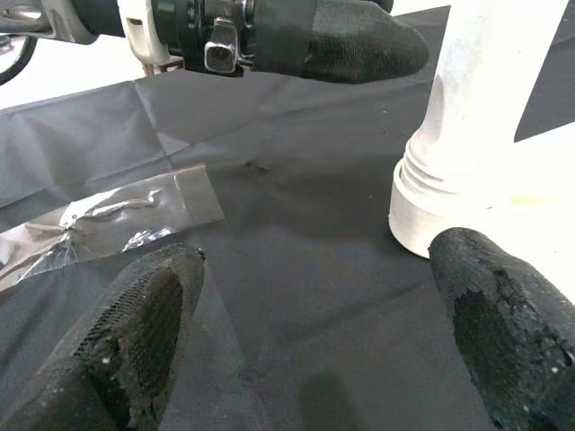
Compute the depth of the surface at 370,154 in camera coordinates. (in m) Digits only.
0.283

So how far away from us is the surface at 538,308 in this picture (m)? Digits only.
0.061

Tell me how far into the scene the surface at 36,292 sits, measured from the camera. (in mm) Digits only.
203

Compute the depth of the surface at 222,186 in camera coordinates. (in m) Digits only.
0.266

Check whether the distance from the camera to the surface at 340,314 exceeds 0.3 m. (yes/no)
no

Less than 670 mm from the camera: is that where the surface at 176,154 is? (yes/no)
yes

